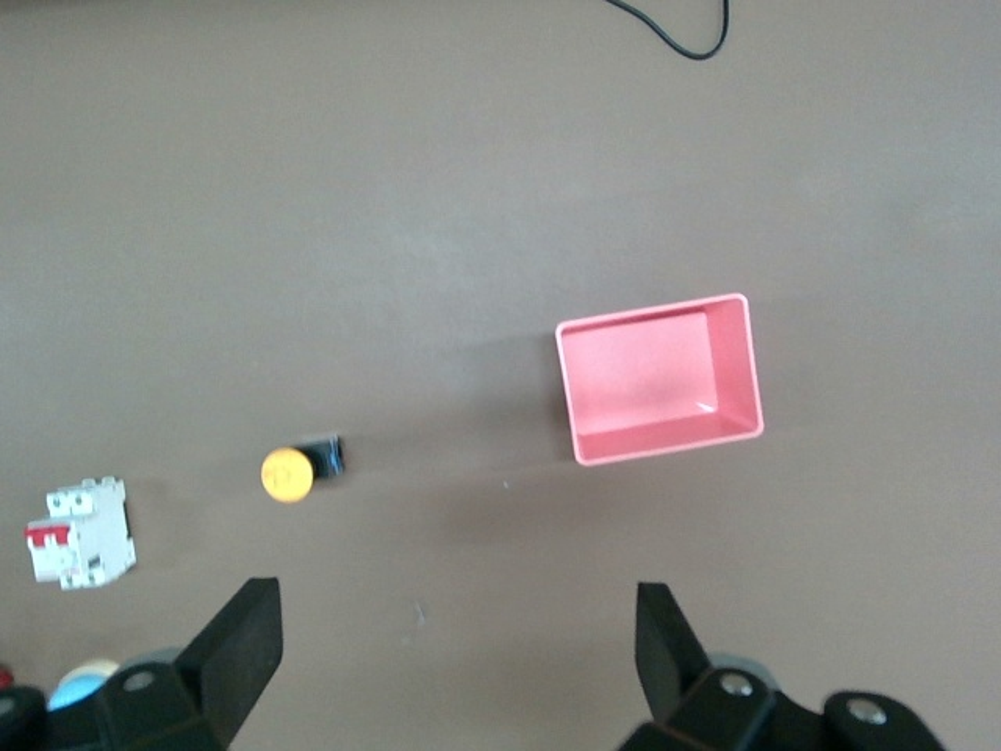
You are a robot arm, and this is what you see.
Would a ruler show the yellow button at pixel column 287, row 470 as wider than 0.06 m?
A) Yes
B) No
B) No
